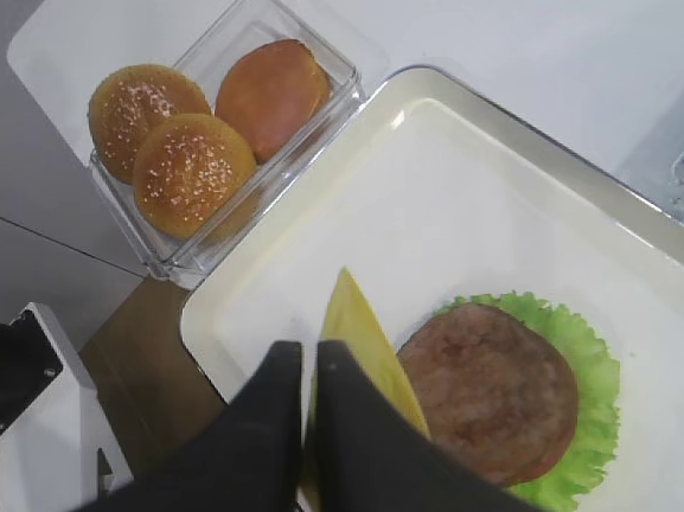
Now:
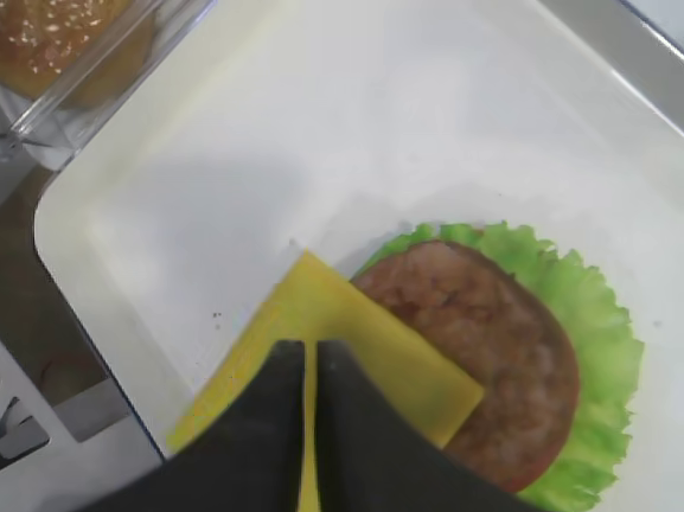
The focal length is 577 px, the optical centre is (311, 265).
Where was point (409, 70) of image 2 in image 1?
[438, 201]
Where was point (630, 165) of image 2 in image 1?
[595, 250]
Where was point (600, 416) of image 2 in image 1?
[597, 416]
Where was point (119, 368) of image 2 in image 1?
hidden
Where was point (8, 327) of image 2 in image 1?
hidden
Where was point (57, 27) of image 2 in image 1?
[202, 191]
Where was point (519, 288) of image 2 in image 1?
[528, 330]
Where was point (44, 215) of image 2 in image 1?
[185, 319]
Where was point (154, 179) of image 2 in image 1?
[263, 287]
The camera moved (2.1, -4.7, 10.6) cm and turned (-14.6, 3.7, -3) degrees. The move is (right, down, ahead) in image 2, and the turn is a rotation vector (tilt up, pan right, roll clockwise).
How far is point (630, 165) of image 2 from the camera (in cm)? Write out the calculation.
Same point in image 1: (595, 250)
Lens distortion: small
With the camera's turn undone = (595, 250) rotated by (14.6, -3.7, 3) degrees = (563, 116)
Parallax in x = 563 - 630 = -67 px
Pixels from centre = 563 - 311 = 252 px
Depth = (focal length × move right - pixels from centre × move ahead) / parallax = (577 × 2.1 - 252 × 10.6) / (-67) = (1211.7 - 2671.2) / (-67) = -1459.5 / (-67) = 21.8 cm
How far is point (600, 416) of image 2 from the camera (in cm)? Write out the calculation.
Same point in image 1: (597, 416)
Lens distortion: small
With the camera's turn undone = (597, 416) rotated by (14.6, -3.7, 3) degrees = (539, 276)
Parallax in y = 276 - 416 = -140 px
Pixels from centre = 276 - 265 = 11 px
Depth = (focal length × move down - pixels from centre × move ahead) / parallax = (577 × (-4.7) - 11 × 10.6) / (-140) = (-2711.9 - 116.6) / (-140) = -2828.5 / (-140) = 20.2 cm
